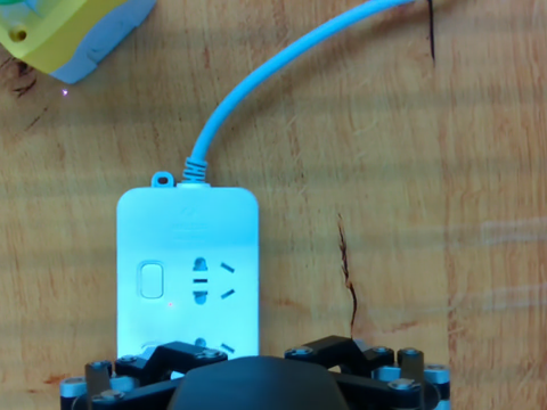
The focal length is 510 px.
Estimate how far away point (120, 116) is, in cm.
29.4
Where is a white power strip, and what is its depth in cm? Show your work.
Position in the image: (188, 255)
Opposite edges: (117, 265), (258, 265)
Apparent span = 258 - 117 = 141 px
True span ≈ 7.3 cm
Distance = focal length · true span / apparent span = 510 · 7.3 / 141 = 26.4 cm
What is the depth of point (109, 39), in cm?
27.7
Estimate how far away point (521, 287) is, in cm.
30.0
